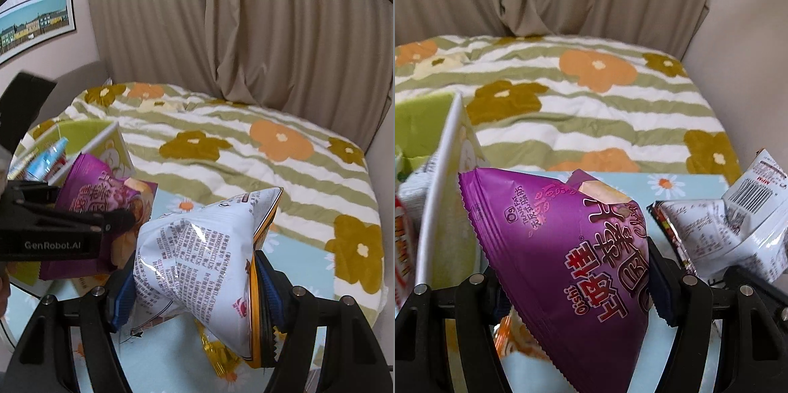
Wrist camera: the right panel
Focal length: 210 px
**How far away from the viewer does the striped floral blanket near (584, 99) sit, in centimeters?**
The striped floral blanket near (584, 99) sits about 58 centimeters away.

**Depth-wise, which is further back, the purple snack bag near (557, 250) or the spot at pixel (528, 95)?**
The spot at pixel (528, 95) is the more distant one.

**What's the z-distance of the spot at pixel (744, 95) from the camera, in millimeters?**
593 millimeters or so.

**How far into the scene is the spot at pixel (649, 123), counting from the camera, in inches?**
It's 23 inches away.

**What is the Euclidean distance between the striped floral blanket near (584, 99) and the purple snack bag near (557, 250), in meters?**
The distance is about 0.60 meters.

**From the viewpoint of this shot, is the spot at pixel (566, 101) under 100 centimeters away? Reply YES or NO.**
YES

